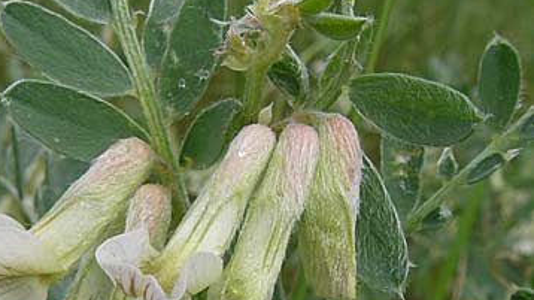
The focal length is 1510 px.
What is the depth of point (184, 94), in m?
0.150
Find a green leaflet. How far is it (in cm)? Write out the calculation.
Pixel: (66, 118)
Opposite edges: (3, 97), (140, 136)
Apparent size = sqrt((140 - 3)^2 + (136 - 97)^2) = 142 px
Actual size: about 1.4 cm
Depth = focal length * actual size / apparent size = 1510 * 1.4 / 142 = 14.9 cm
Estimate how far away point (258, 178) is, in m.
0.137
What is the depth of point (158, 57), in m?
0.154
